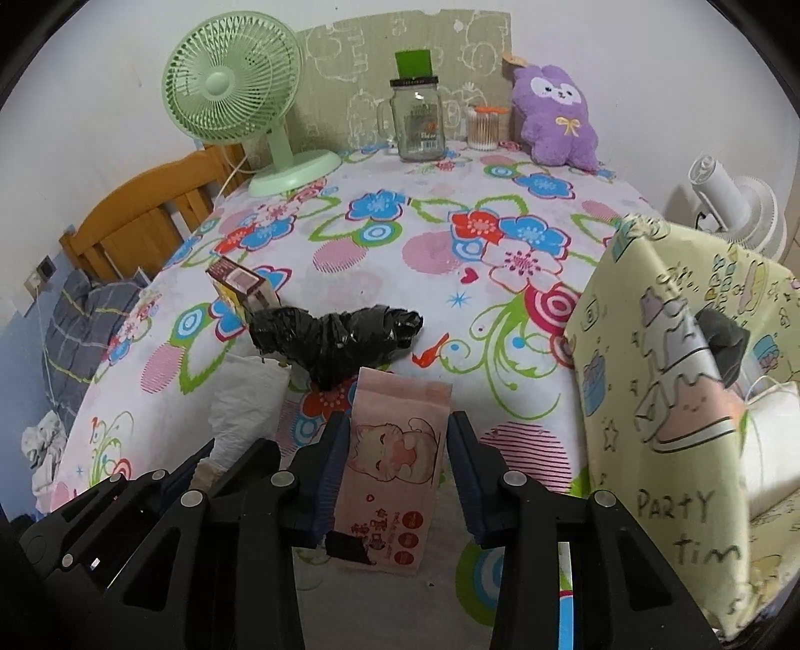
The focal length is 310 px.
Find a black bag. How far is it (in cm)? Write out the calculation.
Position in the image: (339, 341)
Opposite edges: (334, 313), (335, 388)
Apparent size = sqrt((335 - 334)**2 + (388 - 313)**2) = 75 px
Actual size ~ 4.5 cm
Depth = focal length * actual size / apparent size = 310 * 4.5 / 75 = 18.6 cm
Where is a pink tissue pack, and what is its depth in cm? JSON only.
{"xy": [394, 449], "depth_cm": 11.8}
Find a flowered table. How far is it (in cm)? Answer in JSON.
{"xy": [500, 210], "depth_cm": 29.4}
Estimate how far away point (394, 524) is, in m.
0.11
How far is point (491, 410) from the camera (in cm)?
16.1
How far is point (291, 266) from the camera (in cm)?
27.6
